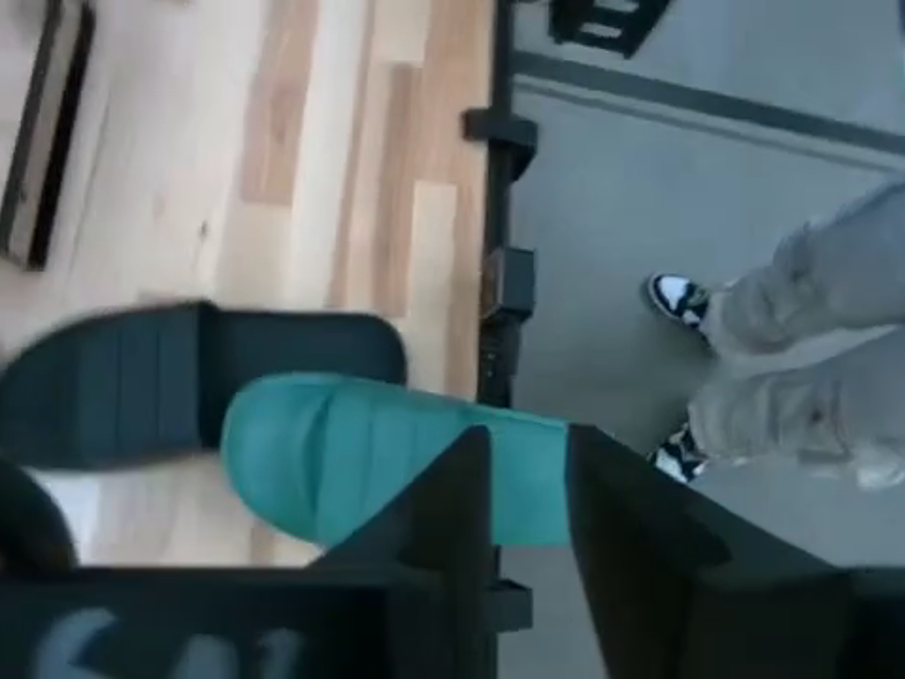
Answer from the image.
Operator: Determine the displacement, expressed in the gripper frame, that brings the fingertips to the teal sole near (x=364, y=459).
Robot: Looks like 7.5 cm to the left, 12.4 cm down and 20.8 cm forward.
